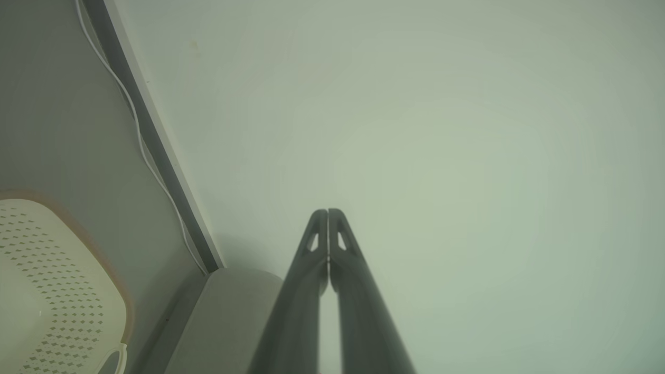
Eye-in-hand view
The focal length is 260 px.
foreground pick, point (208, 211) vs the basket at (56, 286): basket at (56, 286)
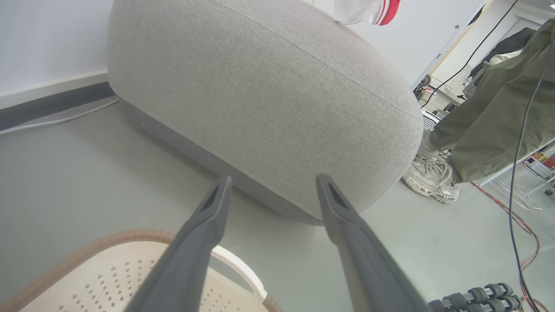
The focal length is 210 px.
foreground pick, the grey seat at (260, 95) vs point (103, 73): grey seat at (260, 95)
